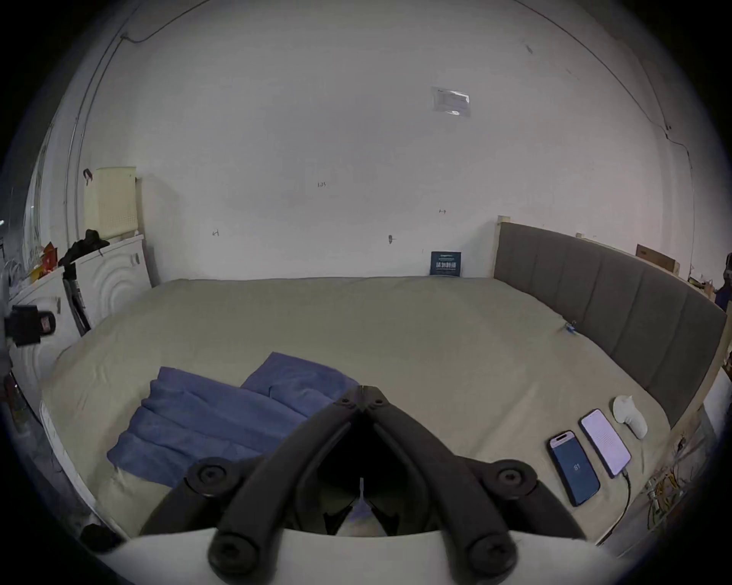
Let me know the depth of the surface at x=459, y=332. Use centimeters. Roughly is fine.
56
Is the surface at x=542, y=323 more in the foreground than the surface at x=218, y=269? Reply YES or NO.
YES
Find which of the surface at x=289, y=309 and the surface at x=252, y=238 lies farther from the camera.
surface at x=252, y=238
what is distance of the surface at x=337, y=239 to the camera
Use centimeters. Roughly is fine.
105
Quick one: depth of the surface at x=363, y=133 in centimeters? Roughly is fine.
87
